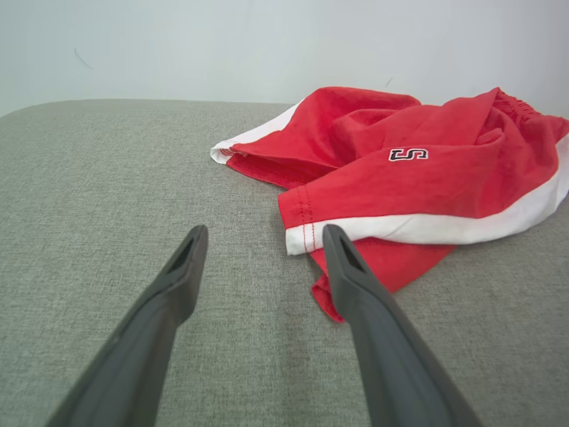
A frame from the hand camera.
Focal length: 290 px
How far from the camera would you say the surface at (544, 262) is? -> 19.0 cm
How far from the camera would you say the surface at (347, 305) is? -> 8.2 cm
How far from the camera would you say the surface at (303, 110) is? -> 26.2 cm
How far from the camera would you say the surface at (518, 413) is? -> 13.3 cm
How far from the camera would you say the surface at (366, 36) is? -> 47.0 cm
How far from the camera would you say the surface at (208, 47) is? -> 45.0 cm
